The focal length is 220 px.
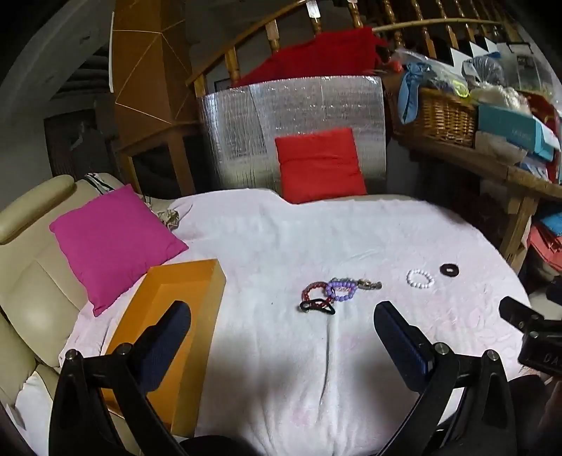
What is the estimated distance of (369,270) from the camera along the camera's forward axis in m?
0.445

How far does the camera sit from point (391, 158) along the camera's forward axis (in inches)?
41.41

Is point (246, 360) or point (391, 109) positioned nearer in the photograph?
point (246, 360)

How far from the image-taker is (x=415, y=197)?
3.818ft

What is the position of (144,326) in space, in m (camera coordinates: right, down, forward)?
(-0.310, 0.195, 0.392)

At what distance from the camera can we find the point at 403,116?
62.2 centimetres

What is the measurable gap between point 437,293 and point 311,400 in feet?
1.052

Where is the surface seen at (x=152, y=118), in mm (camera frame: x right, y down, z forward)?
(-651, -623, 824)

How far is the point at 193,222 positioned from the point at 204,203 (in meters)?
0.101

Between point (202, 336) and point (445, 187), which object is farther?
point (445, 187)

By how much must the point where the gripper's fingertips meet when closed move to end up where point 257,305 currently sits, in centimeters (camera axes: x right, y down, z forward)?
(-4.5, 9.5, 28.7)

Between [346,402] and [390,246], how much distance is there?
40.1 cm

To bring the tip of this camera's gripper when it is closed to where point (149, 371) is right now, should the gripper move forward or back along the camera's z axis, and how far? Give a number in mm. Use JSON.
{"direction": "back", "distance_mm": 70}

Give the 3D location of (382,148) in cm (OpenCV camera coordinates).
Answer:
(56.8, -51.3, 102.0)

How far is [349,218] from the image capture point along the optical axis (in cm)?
67.7

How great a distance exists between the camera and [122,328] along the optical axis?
0.332m

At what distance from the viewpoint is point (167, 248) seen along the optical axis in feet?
2.071

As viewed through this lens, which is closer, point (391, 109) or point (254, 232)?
point (254, 232)

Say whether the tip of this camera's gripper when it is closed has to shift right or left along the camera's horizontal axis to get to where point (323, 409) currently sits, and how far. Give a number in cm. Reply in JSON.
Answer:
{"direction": "right", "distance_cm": 6.1}

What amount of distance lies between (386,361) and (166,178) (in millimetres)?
1193

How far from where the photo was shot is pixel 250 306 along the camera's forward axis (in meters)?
0.416

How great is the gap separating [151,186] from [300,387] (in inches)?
46.83

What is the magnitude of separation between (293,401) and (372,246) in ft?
1.353

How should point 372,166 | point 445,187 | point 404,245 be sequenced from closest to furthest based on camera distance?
point 404,245
point 445,187
point 372,166

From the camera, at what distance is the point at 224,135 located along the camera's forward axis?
3.519 ft

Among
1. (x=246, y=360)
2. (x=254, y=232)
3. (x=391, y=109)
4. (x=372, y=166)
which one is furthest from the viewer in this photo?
(x=372, y=166)

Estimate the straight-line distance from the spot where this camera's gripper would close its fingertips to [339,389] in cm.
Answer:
23.3
